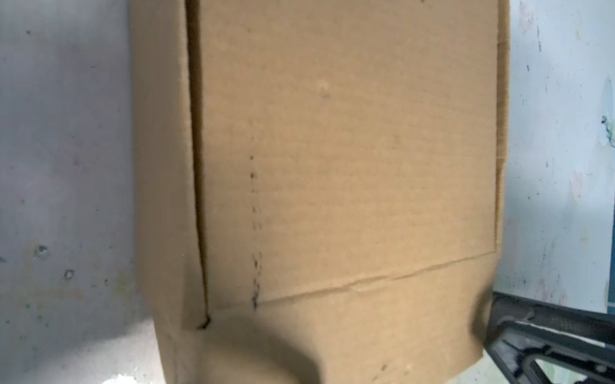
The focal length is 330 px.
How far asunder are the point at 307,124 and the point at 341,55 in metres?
0.024

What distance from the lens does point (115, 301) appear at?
0.104 metres

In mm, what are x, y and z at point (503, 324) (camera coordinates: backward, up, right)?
(-152, -53, 81)

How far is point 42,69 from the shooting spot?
9.3 cm

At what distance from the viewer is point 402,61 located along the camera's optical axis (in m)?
0.120

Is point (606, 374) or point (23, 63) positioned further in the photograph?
point (606, 374)

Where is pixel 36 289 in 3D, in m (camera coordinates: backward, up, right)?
(-0.089, -0.029, -0.087)

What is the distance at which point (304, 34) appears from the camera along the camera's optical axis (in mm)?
93

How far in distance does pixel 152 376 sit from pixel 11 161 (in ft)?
0.277

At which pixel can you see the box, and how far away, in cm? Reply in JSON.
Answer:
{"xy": [342, 99], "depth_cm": 10.2}

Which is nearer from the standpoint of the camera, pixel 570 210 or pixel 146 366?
pixel 146 366

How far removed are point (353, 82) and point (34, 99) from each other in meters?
0.099

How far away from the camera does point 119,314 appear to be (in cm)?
10.5

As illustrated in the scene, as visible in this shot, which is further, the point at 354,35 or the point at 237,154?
the point at 354,35

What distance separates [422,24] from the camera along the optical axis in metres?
0.128

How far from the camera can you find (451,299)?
0.144 m

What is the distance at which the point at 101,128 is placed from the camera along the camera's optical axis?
0.104 metres

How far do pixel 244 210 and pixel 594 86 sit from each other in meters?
0.525
